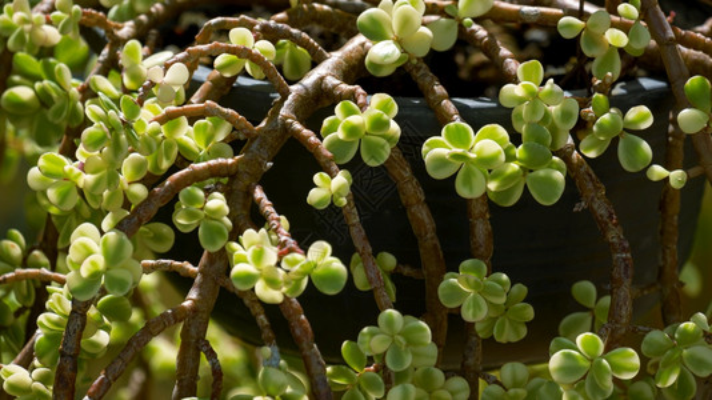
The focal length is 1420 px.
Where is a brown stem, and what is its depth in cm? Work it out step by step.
Position in the image: (424, 240)
Edges: (395, 147), (440, 352)
Span in the image = √((440 - 395)² + (352 - 147)²) = 210 px
True span ≈ 7.5 cm
Depth = focal length · true span / span in the image = 1420 · 7.5 / 210 = 50.7 cm
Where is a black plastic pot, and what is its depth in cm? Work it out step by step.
Position in the image: (515, 230)
Edges: (219, 302), (695, 218)
Span in the image = √((695 - 219)² + (302 - 218)²) = 483 px
True span ≈ 19.4 cm
Depth = focal length · true span / span in the image = 1420 · 19.4 / 483 = 57.0 cm
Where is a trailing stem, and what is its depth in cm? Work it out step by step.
Position in the image: (612, 240)
Edges: (572, 144), (620, 342)
Span in the image = √((620 - 572)² + (342 - 144)²) = 204 px
True span ≈ 7.2 cm
Depth = focal length · true span / span in the image = 1420 · 7.2 / 204 = 50.1 cm
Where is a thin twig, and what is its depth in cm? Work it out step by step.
Position in the image: (671, 230)
Edges: (668, 323), (674, 112)
Span in the image = √((674 - 668)² + (323 - 112)²) = 211 px
True span ≈ 8.2 cm
Depth = focal length · true span / span in the image = 1420 · 8.2 / 211 = 55.2 cm
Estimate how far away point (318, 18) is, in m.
0.596
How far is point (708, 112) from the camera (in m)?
0.512
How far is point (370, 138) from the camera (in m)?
0.481
